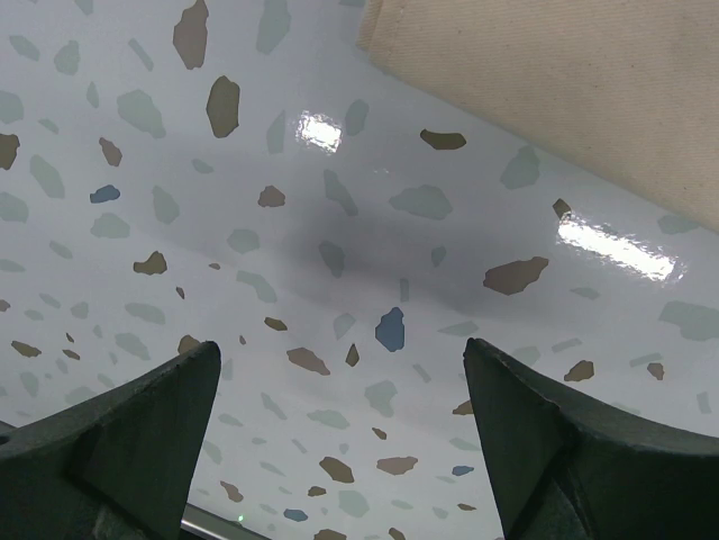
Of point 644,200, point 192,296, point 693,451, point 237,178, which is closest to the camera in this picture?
point 693,451

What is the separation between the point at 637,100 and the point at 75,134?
194 millimetres

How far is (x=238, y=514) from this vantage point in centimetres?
27.6

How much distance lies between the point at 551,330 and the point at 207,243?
0.14 meters

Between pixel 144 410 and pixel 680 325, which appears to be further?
pixel 680 325

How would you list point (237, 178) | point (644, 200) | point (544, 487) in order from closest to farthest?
point (544, 487)
point (644, 200)
point (237, 178)

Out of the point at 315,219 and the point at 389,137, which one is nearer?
the point at 389,137

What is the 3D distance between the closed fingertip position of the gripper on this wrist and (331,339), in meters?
0.04

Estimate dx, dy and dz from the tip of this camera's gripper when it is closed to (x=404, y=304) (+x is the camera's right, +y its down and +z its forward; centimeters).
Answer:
(2.3, -1.3, 2.1)

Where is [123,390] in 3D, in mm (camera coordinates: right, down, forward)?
(-56, 27, 100)

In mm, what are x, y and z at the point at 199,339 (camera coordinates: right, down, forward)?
(-79, 31, 207)

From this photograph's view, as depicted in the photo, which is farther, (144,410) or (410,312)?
(410,312)

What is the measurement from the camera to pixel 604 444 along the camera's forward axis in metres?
0.07

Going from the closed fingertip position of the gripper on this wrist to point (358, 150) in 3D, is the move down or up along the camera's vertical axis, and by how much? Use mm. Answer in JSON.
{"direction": "up", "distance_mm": 65}

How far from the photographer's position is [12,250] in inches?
8.18

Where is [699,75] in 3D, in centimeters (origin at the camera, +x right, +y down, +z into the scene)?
(8.6, -5.1, 11.3)

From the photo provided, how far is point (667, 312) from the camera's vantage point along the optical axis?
5.72 inches

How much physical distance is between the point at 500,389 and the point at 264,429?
15.4cm

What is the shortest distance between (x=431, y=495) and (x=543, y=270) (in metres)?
0.14

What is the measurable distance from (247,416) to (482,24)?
0.20 metres

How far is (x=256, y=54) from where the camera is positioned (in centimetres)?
13.8

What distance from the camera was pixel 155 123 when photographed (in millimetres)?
158

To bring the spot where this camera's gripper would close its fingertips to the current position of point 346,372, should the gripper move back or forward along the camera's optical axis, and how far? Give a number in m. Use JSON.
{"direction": "forward", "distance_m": 0.046}

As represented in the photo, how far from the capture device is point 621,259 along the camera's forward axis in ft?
0.46

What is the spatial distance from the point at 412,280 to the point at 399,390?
0.06 meters

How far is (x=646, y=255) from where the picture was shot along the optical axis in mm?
138

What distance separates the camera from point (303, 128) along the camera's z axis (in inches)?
5.73
